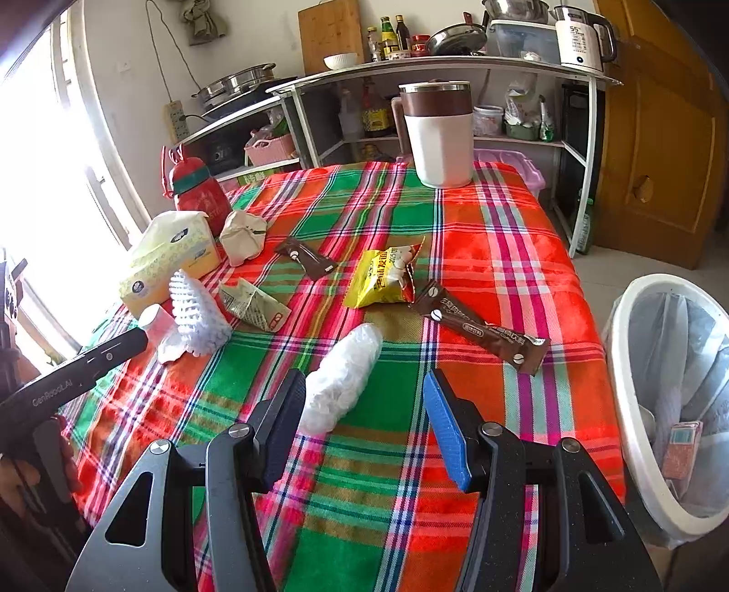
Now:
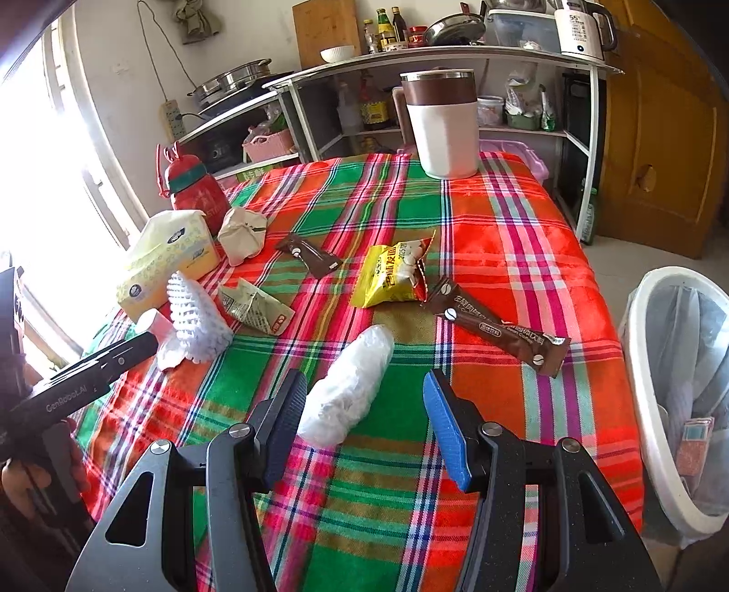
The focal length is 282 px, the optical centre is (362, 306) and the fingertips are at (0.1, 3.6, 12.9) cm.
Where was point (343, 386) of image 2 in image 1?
[333, 377]
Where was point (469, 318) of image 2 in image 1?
[454, 319]
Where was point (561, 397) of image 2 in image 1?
[541, 395]
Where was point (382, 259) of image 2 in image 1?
[374, 263]
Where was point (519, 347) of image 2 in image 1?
[500, 346]
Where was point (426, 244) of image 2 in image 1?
[415, 249]
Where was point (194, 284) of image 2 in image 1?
[196, 283]
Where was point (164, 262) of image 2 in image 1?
[167, 261]
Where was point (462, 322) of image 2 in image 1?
[447, 322]
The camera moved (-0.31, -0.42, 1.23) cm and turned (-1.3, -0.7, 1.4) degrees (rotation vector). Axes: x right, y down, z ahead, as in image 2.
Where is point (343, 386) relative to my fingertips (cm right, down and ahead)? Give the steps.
In image 1: (333, 377)
Lens distortion: small
Corrected for the turn = (333, 377) rotated by (1.3, 0.7, -1.4) degrees = (338, 371)
Disparity in y = 371 - 386 = -15 px
Pixels from centre = 371 - 306 = 65 px
Depth = (focal length × move down - pixels from centre × move ahead) / disparity = (282 × (-0.42) - 65 × 1.23) / (-15) = (-118.44 - 79.95) / (-15) = -198.39 / (-15) = 13.2 cm
Right of the camera = (x - centre x) × depth / focal length = (343 - 362) × 13.2 / 282 = -0.9 cm
Down from the camera = (y - centre y) × depth / focal length = (386 - 306) × 13.2 / 282 = 3.7 cm
From the fingertips = (right, down, depth) - fingertips = (-0.9, 3.7, 13.2) - (0.1, 3.6, 12.9) = (-1.0, 0.1, 0.3) cm
Between the fingers? yes
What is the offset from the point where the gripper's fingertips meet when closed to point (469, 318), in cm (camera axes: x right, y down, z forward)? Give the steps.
In image 1: (454, 319)
Lens distortion: too large to triangulate
Depth by eye ≈ 15.3 cm
Right of the camera ≈ 6.2 cm
Down from the camera ≈ 0.7 cm
From the fingertips = (right, down, depth) - fingertips = (6.2, 0.7, 15.3) - (0.1, 3.6, 12.9) = (6.1, -2.9, 2.4) cm
Between the fingers? no
